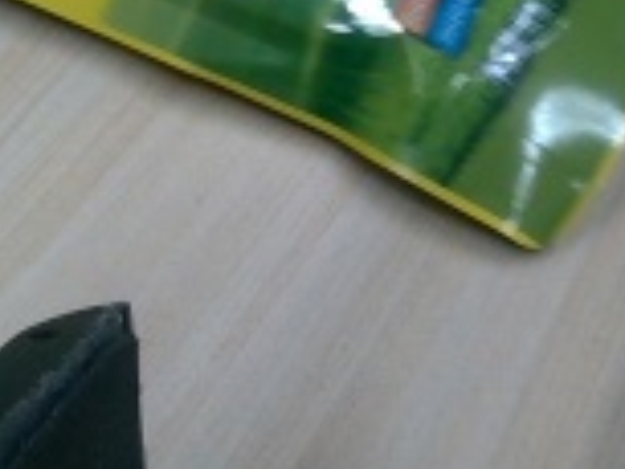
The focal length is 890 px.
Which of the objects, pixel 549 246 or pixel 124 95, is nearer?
pixel 549 246

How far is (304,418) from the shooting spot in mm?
136

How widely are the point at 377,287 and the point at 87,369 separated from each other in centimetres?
7.4

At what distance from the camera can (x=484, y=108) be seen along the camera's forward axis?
150mm

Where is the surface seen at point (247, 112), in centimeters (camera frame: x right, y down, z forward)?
(-1.2, -2.3, 17.1)

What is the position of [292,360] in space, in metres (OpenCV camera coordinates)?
(-0.003, 0.020, 0.141)

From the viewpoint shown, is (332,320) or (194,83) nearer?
(332,320)

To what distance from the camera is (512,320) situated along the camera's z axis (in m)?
0.144

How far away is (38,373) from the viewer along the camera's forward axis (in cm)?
7.9

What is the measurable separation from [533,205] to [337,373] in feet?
0.143

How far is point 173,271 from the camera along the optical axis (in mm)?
152

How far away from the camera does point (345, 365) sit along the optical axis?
0.461ft

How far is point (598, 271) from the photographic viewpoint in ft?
0.487

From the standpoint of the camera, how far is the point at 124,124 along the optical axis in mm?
170

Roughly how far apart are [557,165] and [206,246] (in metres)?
0.061

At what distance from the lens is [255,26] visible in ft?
0.535

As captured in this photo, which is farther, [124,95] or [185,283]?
[124,95]

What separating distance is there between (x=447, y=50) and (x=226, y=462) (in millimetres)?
78

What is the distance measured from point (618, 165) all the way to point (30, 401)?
0.121 meters

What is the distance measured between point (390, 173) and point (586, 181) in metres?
0.035

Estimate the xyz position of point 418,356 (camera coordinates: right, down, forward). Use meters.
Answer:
(0.017, 0.020, 0.141)
